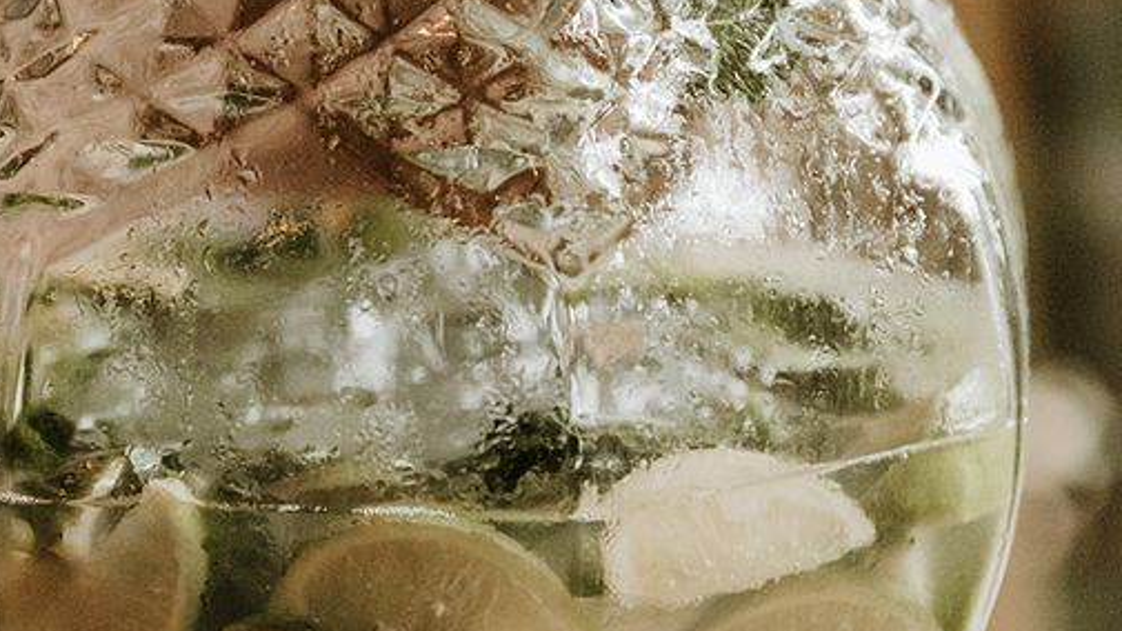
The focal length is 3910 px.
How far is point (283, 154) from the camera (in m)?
0.61
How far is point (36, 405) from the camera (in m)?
0.60
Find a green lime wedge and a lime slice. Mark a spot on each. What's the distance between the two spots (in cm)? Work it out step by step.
Green lime wedge: pixel (720, 527), depth ≈ 60.0 cm
Lime slice: pixel (447, 607), depth ≈ 59.1 cm
Gap in the image plane ≈ 4.4 cm
Depth gap = 60.0 - 59.1 = 0.9 cm
Straight-line distance = √(gap in the image plane² + depth gap²) = √(4.4² + 0.9²) = 4.5 cm
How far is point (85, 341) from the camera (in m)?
0.60
